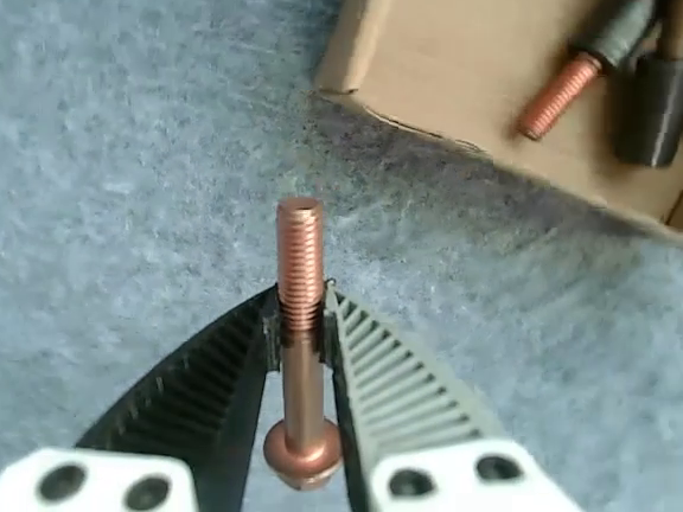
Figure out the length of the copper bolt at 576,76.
roughly 3.7 centimeters
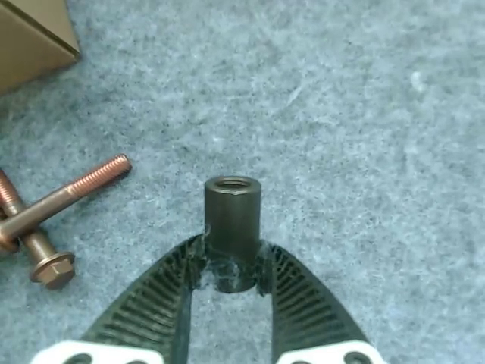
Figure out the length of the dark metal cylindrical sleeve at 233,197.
roughly 3.8 centimeters
